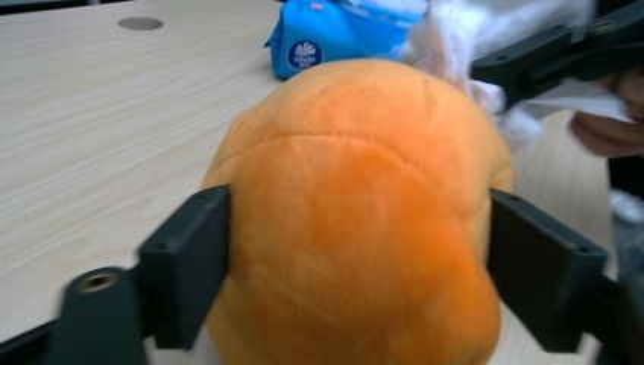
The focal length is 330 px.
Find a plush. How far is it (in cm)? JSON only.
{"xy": [360, 163], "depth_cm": 7.5}
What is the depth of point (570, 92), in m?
0.128
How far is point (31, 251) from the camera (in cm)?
16.0
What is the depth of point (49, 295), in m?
0.146
